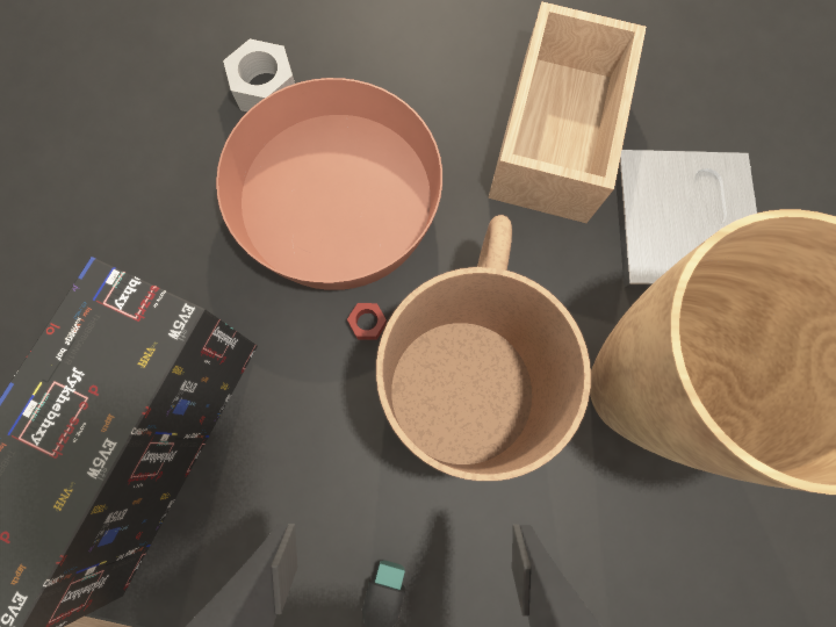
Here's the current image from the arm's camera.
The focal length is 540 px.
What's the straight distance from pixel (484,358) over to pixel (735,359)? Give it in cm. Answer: Roughly 12.8 centimetres
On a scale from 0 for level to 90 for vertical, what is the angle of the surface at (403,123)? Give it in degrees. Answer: Roughly 80 degrees
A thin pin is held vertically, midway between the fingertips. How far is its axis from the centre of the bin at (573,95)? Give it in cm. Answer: Roughly 24.8 centimetres
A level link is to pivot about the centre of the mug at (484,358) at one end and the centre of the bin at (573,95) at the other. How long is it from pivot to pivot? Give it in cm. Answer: Roughly 17.8 centimetres
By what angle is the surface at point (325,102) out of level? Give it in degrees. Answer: Roughly 79 degrees
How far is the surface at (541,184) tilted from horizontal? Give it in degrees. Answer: Roughly 90 degrees
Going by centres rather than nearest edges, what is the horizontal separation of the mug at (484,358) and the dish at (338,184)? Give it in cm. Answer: Roughly 14.0 centimetres
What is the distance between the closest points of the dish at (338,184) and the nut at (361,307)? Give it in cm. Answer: Roughly 1.0 centimetres
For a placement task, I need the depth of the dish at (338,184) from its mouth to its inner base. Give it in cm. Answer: Roughly 2.8 centimetres
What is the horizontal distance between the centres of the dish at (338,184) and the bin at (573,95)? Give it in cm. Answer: Roughly 14.7 centimetres
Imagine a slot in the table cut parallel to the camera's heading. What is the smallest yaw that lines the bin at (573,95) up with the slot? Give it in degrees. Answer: Roughly 11 degrees
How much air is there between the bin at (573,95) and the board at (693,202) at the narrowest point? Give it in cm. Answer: Roughly 0.8 centimetres
